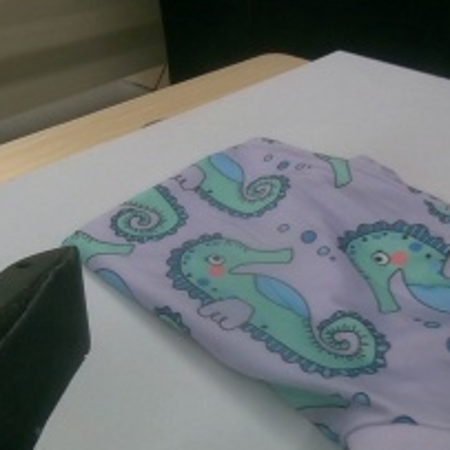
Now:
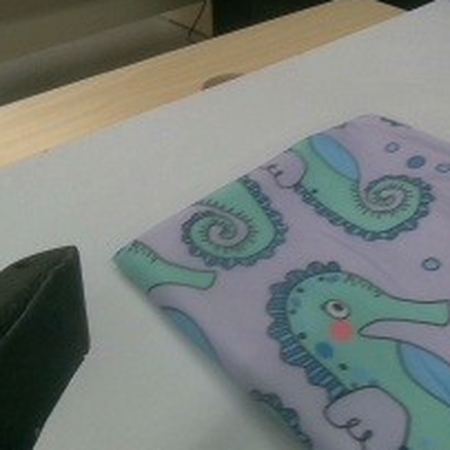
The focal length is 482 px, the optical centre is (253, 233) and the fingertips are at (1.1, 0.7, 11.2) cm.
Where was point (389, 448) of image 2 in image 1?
[235, 323]
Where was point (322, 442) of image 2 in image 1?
[195, 327]
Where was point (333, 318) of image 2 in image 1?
[212, 265]
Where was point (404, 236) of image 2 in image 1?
[268, 212]
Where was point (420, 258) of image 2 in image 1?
[276, 225]
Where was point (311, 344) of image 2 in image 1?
[194, 279]
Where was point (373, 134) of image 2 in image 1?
[256, 150]
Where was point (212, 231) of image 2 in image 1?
[133, 221]
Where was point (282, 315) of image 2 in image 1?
[177, 265]
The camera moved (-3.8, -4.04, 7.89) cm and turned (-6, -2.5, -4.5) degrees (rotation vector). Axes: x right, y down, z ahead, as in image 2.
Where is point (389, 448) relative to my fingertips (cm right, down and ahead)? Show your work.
Same point in image 1: (235, 323)
Lens distortion: small
Without the rotation = (235, 323) rotated by (6, 2.5, 4.5) degrees = (251, 271)
Shift in y = 271 - 448 = -177 px
Pixels from centre = 271 - 233 = 38 px
Depth = (focal length * move down - pixels from centre * move ahead) / shift = (482 * (-4.04) - 38 * 7.89) / (-177) = (-1947.28 - 299.82) / (-177) = -2247.1 / (-177) = 12.7 cm
Right of the camera = (x - centre x) * depth / focal length = (389 - 253) * 12.7 / 482 = 3.6 cm
Down from the camera = (y - centre y) * depth / focal length = (448 - 233) * 12.7 / 482 = 5.7 cm
From the fingertips = (right, down, depth) - fingertips = (3.6, 5.7, 12.7) - (1.1, 0.7, 11.2) = (2.5, 5.0, 1.5) cm
Would closing now pinch that exact spot? no
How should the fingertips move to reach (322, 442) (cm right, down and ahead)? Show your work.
Same point in image 1: (195, 327)
Lens distortion: small
Without the rotation = (195, 327) rotated by (6, 2.5, 4.5) degrees = (212, 271)
Shift in y = 271 - 442 = -171 px
Pixels from centre = 271 - 233 = 38 px
Depth = (focal length * move down - pixels from centre * move ahead) / shift = (482 * (-4.04) - 38 * 7.89) / (-171) = (-1947.28 - 299.82) / (-171) = -2247.1 / (-171) = 13.1 cm
Right of the camera = (x - centre x) * depth / focal length = (322 - 253) * 13.1 / 482 = 1.9 cm
Down from the camera = (y - centre y) * depth / focal length = (442 - 233) * 13.1 / 482 = 5.7 cm
From the fingertips = (right, down, depth) - fingertips = (1.9, 5.7, 13.1) - (1.1, 0.7, 11.2) = (0.8, 5.0, 1.9) cm
Would closing now pinch that exact spot? no
